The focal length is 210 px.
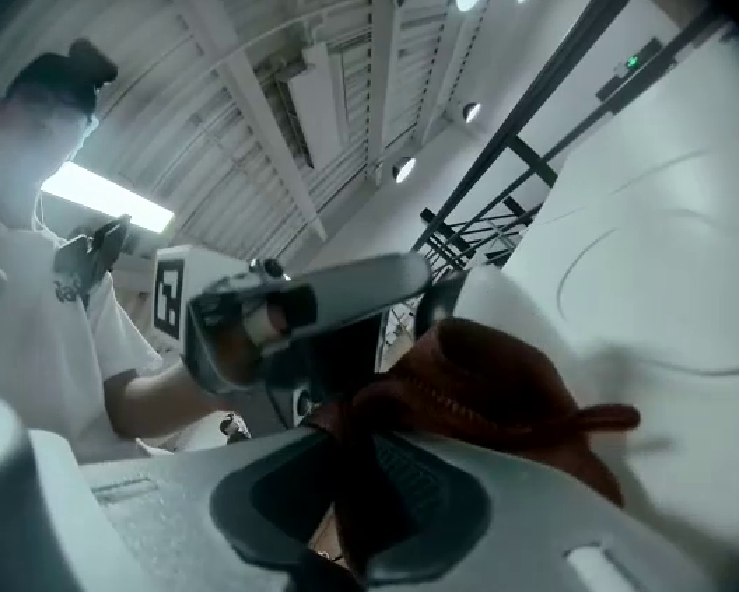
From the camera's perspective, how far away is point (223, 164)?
1.762m

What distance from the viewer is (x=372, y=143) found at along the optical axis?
3.626 m

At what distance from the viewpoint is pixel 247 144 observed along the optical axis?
1835 mm

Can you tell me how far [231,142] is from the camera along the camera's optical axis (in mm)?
1655

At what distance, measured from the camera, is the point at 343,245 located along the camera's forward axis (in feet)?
15.765

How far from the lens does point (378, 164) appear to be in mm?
3885

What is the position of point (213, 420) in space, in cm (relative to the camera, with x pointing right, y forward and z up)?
(-334.7, 339.1, -263.8)

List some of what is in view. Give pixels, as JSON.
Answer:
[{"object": "dark red-brown cloth", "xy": [507, 384]}]

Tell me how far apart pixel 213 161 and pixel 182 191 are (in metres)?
0.424

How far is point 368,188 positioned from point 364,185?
0.408 feet

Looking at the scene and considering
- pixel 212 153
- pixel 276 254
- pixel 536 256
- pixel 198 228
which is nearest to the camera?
pixel 536 256

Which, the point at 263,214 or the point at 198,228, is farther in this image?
the point at 263,214

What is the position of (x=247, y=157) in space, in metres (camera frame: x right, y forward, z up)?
(-1.338, 1.961, 1.597)

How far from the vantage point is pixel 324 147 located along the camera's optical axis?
7.991 ft

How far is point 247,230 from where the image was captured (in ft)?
9.316

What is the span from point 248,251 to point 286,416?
375.5 cm

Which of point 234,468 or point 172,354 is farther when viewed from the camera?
point 172,354

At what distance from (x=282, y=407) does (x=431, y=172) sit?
5903 millimetres
